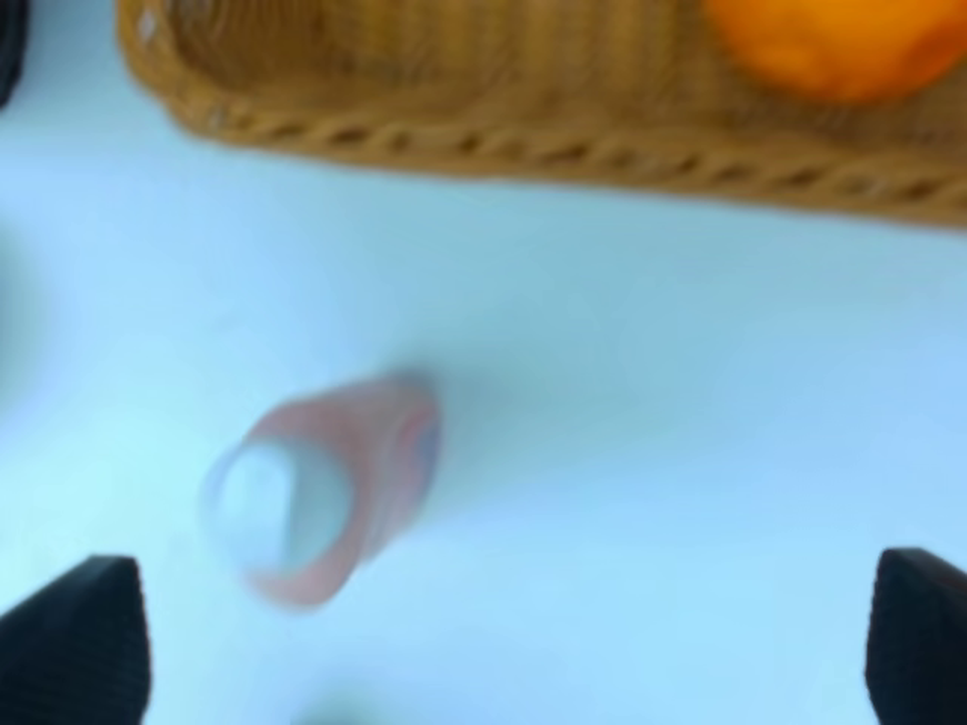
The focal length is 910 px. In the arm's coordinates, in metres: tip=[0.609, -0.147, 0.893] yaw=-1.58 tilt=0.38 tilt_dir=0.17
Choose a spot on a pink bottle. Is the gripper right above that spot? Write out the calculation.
Pink bottle: at (324, 482)
Spot straight below the gripper: (531, 459)
Offset right in the image ≈ -0.042 m
Offset up in the image ≈ 0.007 m (as if seen from straight overhead; perspective puts the point's pixel below the landing spot)
Image right, in the arm's axes = (cos(yaw), sin(yaw)) = (cos(-1.58), sin(-1.58)) = (-0.009, -1.000)
Image up, in the arm's axes = (-sin(yaw), cos(yaw)) = (1.000, -0.009)
Move = offset right × image right + offset up × image up = -0.042 × (-0.009, -1.000) + 0.007 × (1.000, -0.009) = (0.007, 0.042) m
Goal = tip + move = (0.609, -0.147) + (0.007, 0.042) = (0.616, -0.105) m
Length of the move = √(0.007² + 0.042²) = 0.043 m
Lined up (within 0.02 m)? 0.043 ≥ 0.02, so no
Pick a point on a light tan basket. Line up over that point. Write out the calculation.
Light tan basket: at (593, 91)
Spot straight below the gripper: (531, 459)
Offset right in the image ≈ 0.018 m
Offset up in the image ≈ 0.109 m
Image right, in the arm's axes = (cos(yaw), sin(yaw)) = (cos(-1.58), sin(-1.58)) = (-0.009, -1.000)
Image up, in the arm's axes = (-sin(yaw), cos(yaw)) = (1.000, -0.009)
Move = offset right × image right + offset up × image up = 0.018 × (-0.009, -1.000) + 0.109 × (1.000, -0.009) = (0.109, -0.019) m
Goal = tip + move = (0.609, -0.147) + (0.109, -0.019) = (0.718, -0.166) m
Length of the move = √(0.109² + (-0.019)²) = 0.111 m
Lined up already (within 0.02 m)? 0.111 ≥ 0.02, so no
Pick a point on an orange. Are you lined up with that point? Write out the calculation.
Orange: at (843, 52)
Spot straight below the gripper: (531, 459)
Offset right in the image ≈ 0.073 m
Offset up in the image ≈ 0.102 m
Image right, in the arm's axes = (cos(yaw), sin(yaw)) = (cos(-1.58), sin(-1.58)) = (-0.009, -1.000)
Image up, in the arm's axes = (-sin(yaw), cos(yaw)) = (1.000, -0.009)
Move = offset right × image right + offset up × image up = 0.073 × (-0.009, -1.000) + 0.102 × (1.000, -0.009) = (0.101, -0.074) m
Goal = tip + move = (0.609, -0.147) + (0.101, -0.074) = (0.710, -0.221) m
Length of the move = √(0.101² + (-0.074)²) = 0.125 m
Lined up (within 0.02 m)? 0.125 ≥ 0.02, so no
